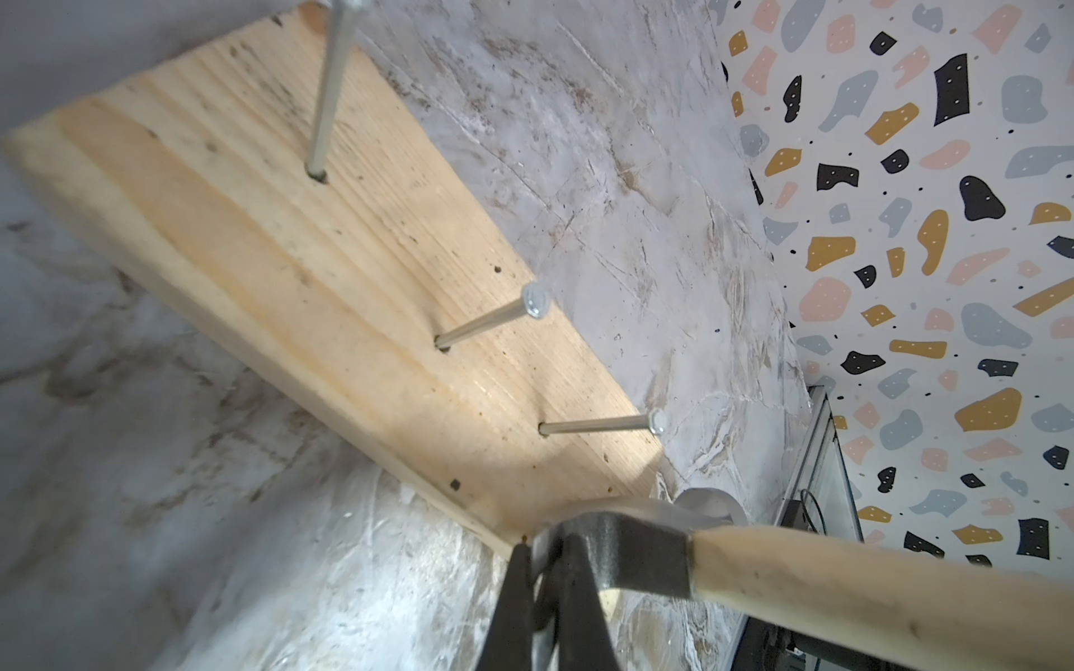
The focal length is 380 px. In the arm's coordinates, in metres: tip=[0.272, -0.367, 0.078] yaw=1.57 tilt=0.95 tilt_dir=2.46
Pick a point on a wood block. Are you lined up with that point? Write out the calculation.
Wood block: at (322, 278)
Spot straight below the gripper: (418, 521)
Error right in the picture ≈ -0.049 m
Error up in the picture ≈ 0.065 m
Picture right, in the arm's axes = (cos(yaw), sin(yaw)) = (cos(1.57), sin(1.57)) = (0.001, 1.000)
Picture up, in the arm's axes = (-sin(yaw), cos(yaw)) = (-1.000, 0.001)
Move = error right × picture right + error up × picture up = -0.049 × (0.001, 1.000) + 0.065 × (-1.000, 0.001) = (-0.065, -0.049) m
Target = tip + move = (0.272, -0.367) + (-0.065, -0.049) = (0.207, -0.416) m
Length of the move = √((-0.065)² + (-0.049)²) = 0.081 m
Lined up (within 0.02 m)? 0.081 ≥ 0.02, so no
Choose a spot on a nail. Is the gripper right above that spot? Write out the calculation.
Nail: at (535, 303)
Spot straight below the gripper: (418, 521)
Error right in the picture ≈ -0.020 m (measured parallel to the ground, though from here the point appears right of the landing spot)
Error up in the picture ≈ 0.053 m
Picture right, in the arm's axes = (cos(yaw), sin(yaw)) = (cos(1.57), sin(1.57)) = (0.001, 1.000)
Picture up, in the arm's axes = (-sin(yaw), cos(yaw)) = (-1.000, 0.001)
Move = error right × picture right + error up × picture up = -0.020 × (0.001, 1.000) + 0.053 × (-1.000, 0.001) = (-0.053, -0.020) m
Target = tip + move = (0.272, -0.367) + (-0.053, -0.020) = (0.219, -0.387) m
Length of the move = √((-0.053)² + (-0.020)²) = 0.057 m
Lined up (within 0.02 m)? 0.057 ≥ 0.02, so no
